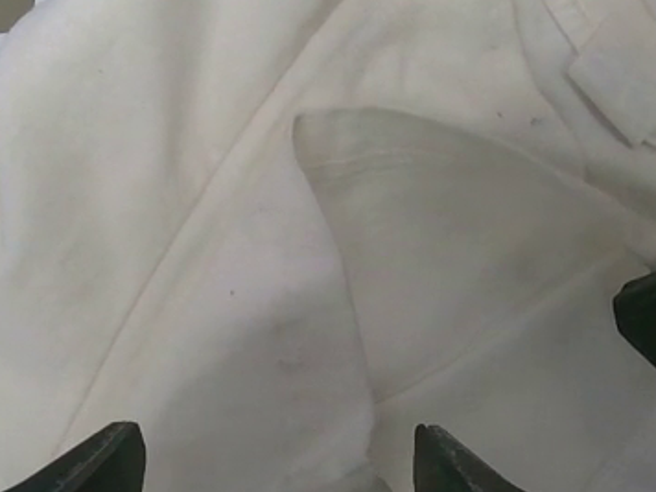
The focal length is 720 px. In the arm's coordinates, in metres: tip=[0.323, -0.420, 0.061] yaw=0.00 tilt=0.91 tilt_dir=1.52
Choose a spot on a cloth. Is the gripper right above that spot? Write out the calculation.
Cloth: at (310, 187)
Where the gripper would land: (272, 429)
Offset right in the image ≈ 0.010 m
Offset up in the image ≈ 0.063 m
Image right, in the arm's axes = (cos(yaw), sin(yaw)) = (cos(0.00), sin(0.00)) = (1.000, 0.000)
Image up, in the arm's axes = (-sin(yaw), cos(yaw)) = (0.000, 1.000)
Move = offset right · image right + offset up · image up = 0.010 · (1.000, 0.000) + 0.063 · (0.000, 1.000) = (0.010, 0.063) m
New position = tip + move = (0.323, -0.420) + (0.010, 0.063) = (0.333, -0.357) m
Length of the move = √(0.010² + 0.063²) = 0.064 m
Lined up (within 0.02 m)? 0.064 ≥ 0.02, so no
